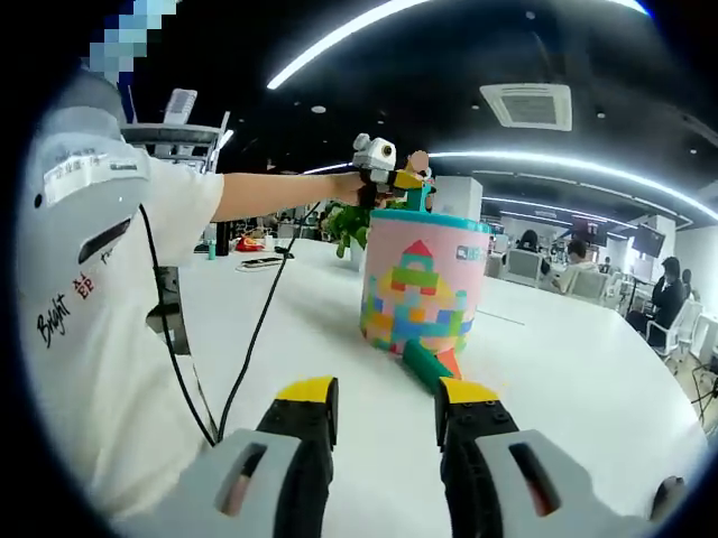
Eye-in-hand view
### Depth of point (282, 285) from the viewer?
602 millimeters

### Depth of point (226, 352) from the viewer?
260 millimeters

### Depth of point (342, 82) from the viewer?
2139 millimeters

